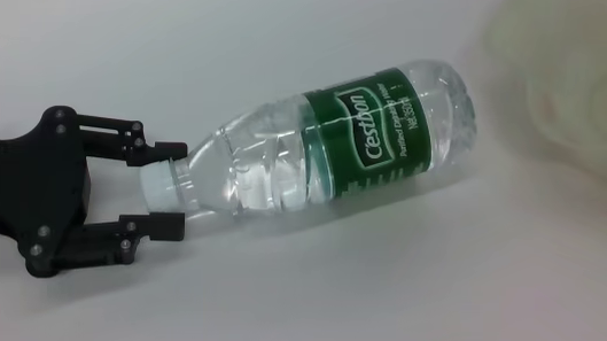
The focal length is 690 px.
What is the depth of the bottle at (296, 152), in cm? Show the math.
Real size ≈ 17.3 cm
Edge pixels: (145, 196), (470, 102)
Apparent size = √((470 - 145)² + (196 - 102)²) = 338 px
Depth = focal length × real size / apparent size = 690 × 17.3 / 338 = 35.3 cm
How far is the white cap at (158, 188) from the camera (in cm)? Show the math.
Real size ≈ 1.8 cm
Edge pixels: (142, 192), (176, 185)
Apparent size = √((176 - 142)² + (192 - 185)²) = 35 px
Depth = focal length × real size / apparent size = 690 × 1.8 / 35 = 35.5 cm
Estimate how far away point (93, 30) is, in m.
0.537
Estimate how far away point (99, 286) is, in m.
0.366
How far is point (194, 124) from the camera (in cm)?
44.6
